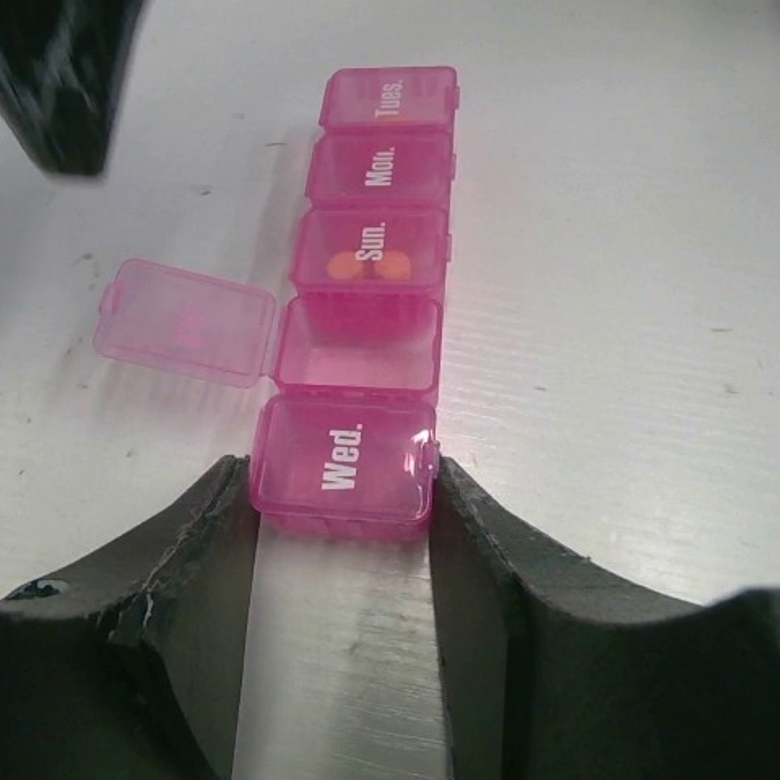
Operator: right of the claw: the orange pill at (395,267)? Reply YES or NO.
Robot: YES
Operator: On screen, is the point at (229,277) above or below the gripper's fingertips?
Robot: The point at (229,277) appears above the gripper's fingertips in the frame.
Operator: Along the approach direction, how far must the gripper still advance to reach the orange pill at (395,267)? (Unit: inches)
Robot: About 1.7 inches along the axis.
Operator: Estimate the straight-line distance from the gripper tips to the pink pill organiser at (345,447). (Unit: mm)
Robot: It's 15 millimeters.
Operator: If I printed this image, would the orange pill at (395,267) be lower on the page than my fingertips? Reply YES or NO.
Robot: NO.
